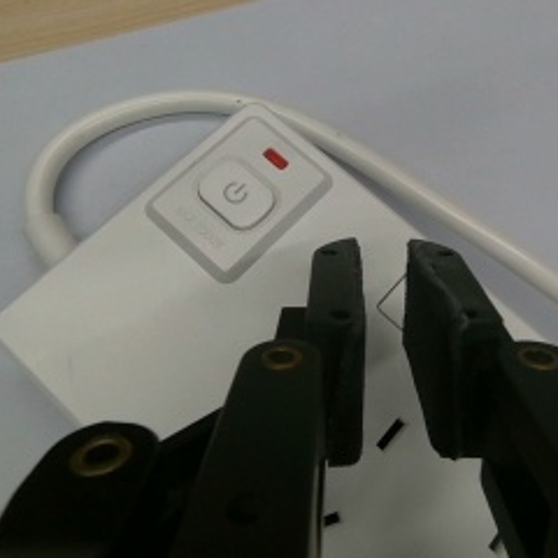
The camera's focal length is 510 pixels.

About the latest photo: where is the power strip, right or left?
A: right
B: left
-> B
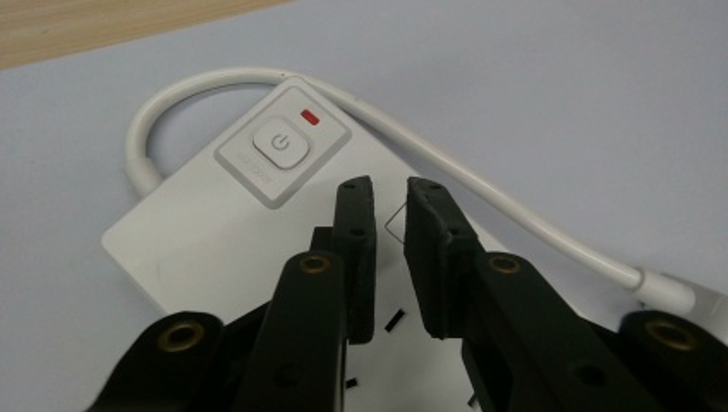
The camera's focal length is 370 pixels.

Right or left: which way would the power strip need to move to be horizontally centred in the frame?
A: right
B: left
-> A
